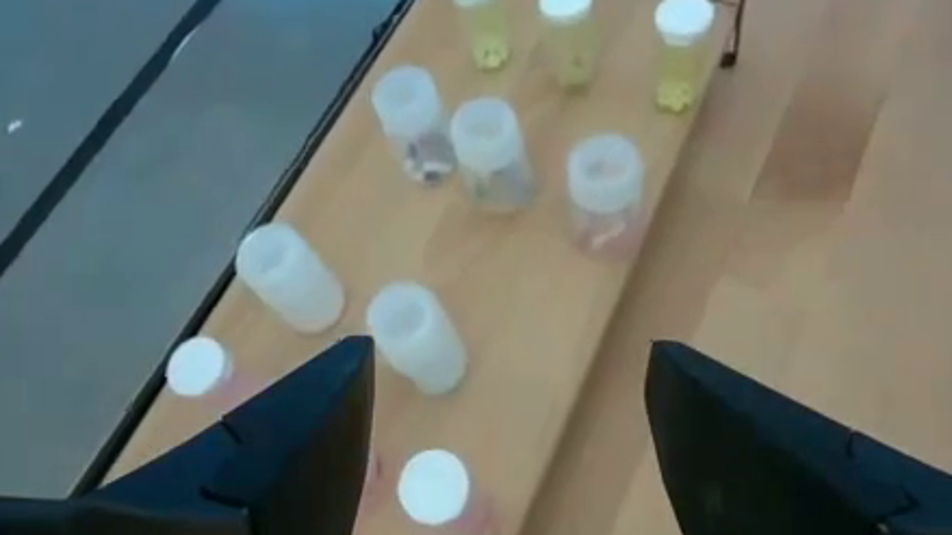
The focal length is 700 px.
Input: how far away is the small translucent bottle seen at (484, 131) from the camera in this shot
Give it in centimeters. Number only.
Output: 32.7
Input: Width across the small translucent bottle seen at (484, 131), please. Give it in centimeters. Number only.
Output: 3.1
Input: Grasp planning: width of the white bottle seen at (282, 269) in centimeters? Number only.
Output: 3.2
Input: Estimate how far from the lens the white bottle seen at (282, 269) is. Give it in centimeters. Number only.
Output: 31.9
